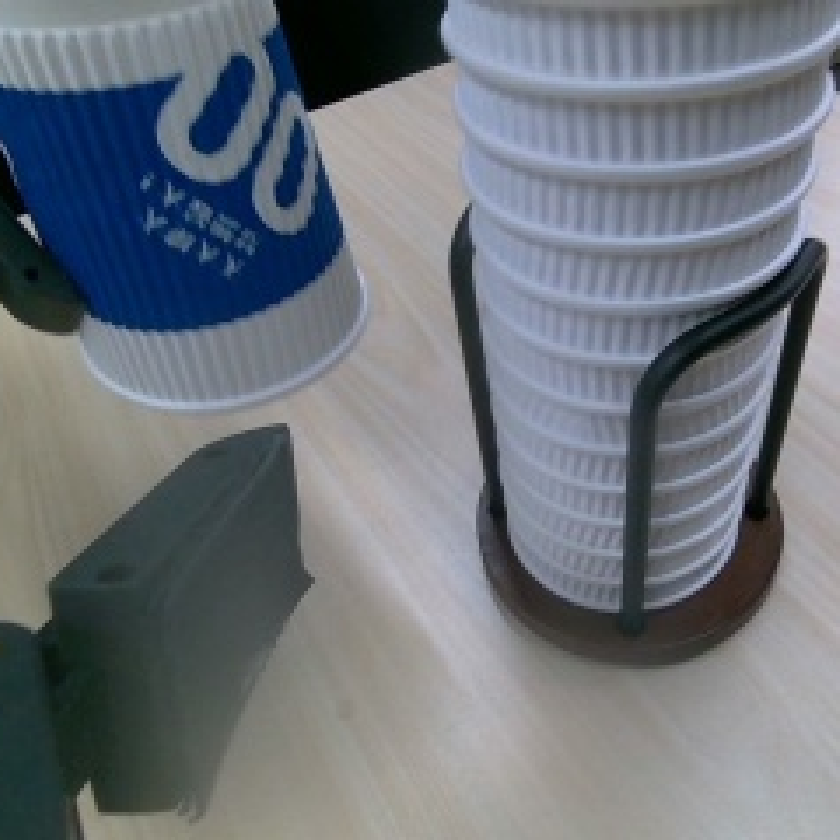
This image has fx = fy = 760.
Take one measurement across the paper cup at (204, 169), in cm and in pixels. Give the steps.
Physical span ≈ 6.1 cm
Edge pixels: (37, 223), (314, 134)
Span in pixels = sqrt((314 - 37)^2 + (223 - 134)^2) = 291 px
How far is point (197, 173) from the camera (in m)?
0.151
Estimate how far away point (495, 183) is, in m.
0.157
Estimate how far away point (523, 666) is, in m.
0.246
